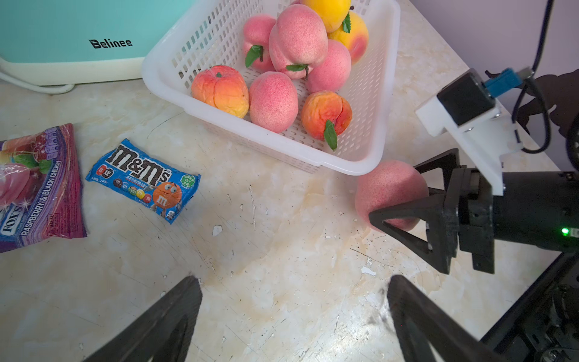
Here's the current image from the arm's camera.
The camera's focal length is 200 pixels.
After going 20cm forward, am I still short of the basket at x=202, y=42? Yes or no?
Yes
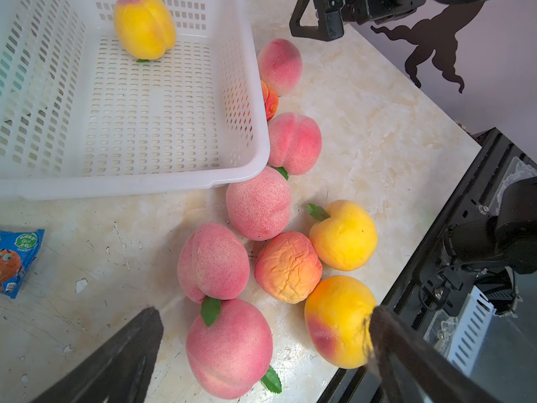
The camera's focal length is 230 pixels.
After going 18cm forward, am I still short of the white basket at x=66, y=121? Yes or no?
Yes
